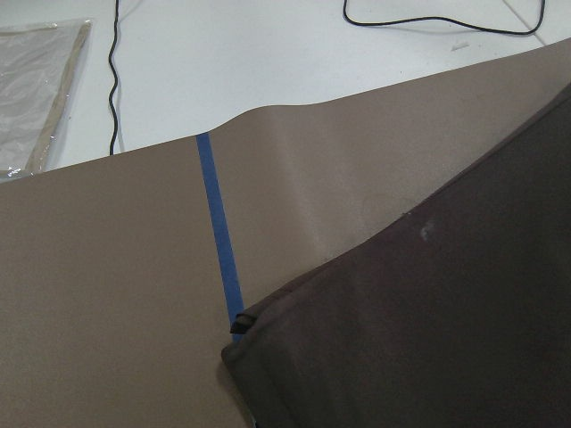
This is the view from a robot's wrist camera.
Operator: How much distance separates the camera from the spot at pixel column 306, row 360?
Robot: The spot at pixel column 306, row 360 sits about 22.9cm away.
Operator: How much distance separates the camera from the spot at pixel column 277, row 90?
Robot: The spot at pixel column 277, row 90 sits about 49.9cm away.
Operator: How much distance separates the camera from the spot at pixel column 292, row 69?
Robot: The spot at pixel column 292, row 69 sits about 51.6cm away.
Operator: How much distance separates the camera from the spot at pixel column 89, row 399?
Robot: The spot at pixel column 89, row 399 sits about 23.5cm away.
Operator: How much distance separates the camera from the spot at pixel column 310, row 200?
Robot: The spot at pixel column 310, row 200 sits about 28.9cm away.
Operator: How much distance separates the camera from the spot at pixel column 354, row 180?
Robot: The spot at pixel column 354, row 180 sits about 29.5cm away.
